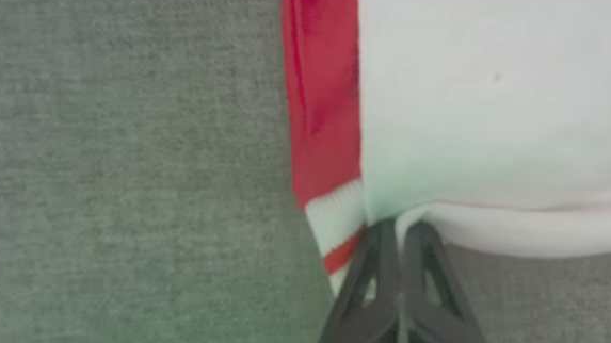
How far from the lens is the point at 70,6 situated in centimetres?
11.3

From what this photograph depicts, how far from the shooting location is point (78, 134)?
11.3cm

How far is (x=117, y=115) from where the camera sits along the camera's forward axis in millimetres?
112

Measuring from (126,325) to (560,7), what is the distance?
10.8 cm

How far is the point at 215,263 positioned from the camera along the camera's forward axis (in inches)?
4.31

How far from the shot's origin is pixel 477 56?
9.9 centimetres

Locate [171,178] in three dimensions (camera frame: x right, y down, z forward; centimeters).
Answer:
(-2.6, 0.1, 11.0)

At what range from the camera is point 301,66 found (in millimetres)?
106

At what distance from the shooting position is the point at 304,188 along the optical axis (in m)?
0.11

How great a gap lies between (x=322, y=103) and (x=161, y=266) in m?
0.04

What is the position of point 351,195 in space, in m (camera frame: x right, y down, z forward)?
(0.009, 0.005, 0.104)

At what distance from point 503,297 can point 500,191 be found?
0.096ft

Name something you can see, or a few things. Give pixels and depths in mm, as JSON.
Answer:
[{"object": "garment", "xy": [581, 49], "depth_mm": 97}]

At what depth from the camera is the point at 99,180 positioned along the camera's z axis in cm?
11.2
